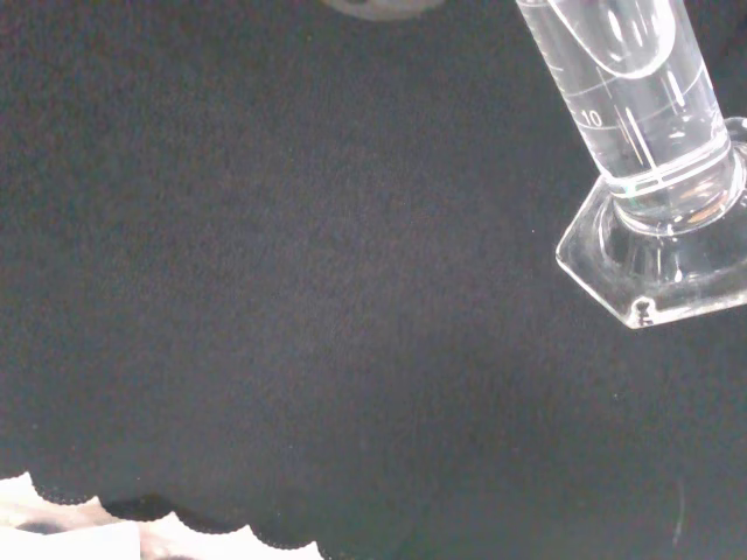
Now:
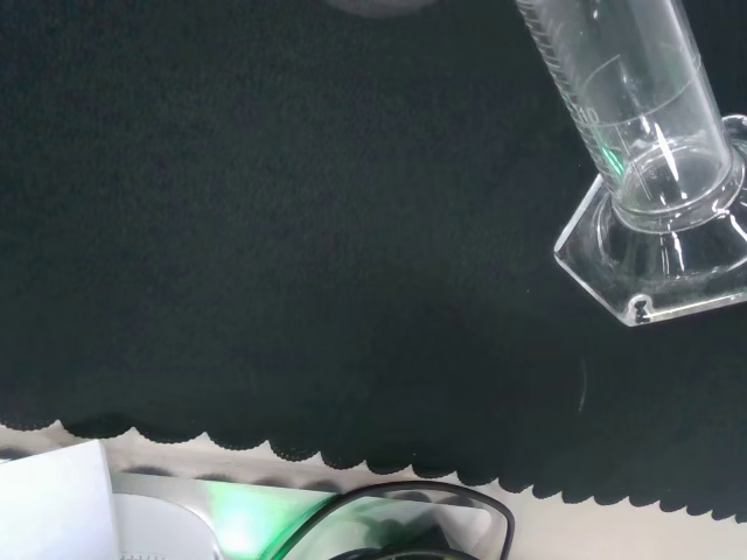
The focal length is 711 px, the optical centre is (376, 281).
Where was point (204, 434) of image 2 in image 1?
[247, 528]
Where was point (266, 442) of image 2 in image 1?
[313, 544]
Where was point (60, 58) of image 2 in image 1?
[125, 120]
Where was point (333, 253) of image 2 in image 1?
[395, 337]
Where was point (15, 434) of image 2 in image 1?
[52, 507]
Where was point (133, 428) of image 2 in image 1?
[173, 513]
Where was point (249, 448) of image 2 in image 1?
[294, 548]
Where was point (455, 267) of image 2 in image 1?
[531, 362]
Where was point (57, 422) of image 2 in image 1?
[95, 499]
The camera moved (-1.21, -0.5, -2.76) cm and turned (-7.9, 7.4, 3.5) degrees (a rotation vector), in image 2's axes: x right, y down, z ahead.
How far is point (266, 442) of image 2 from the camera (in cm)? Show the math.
Same point in image 1: (313, 544)
Lens distortion: small
Corrected for the turn = (313, 544) rotated by (7.9, -7.4, -3.5) degrees = (236, 447)
Parallax in x = 236 - 266 = -30 px
Pixels from centre = 236 - 376 = -140 px
Depth = (focal length * move right - pixels from centre * move ahead) / parallax = (711 * (-1.21) - (-140) * (-2.76)) / (-30) = (-860.31 - 386.4) / (-30) = -1246.71 / (-30) = 41.6 cm
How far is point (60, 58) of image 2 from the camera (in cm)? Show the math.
Same point in image 1: (125, 120)
Lens distortion: small
Corrected for the turn = (125, 120) rotated by (7.9, -7.4, -3.5) degrees = (-11, 20)
Parallax in x = -11 - 60 = -71 px
Pixels from centre = -11 - 376 = -387 px
Depth = (focal length * move right - pixels from centre * move ahead) / parallax = (711 * (-1.21) - (-387) * (-2.76)) / (-71) = (-860.31 - 1068.12) / (-71) = -1928.43 / (-71) = 27.2 cm
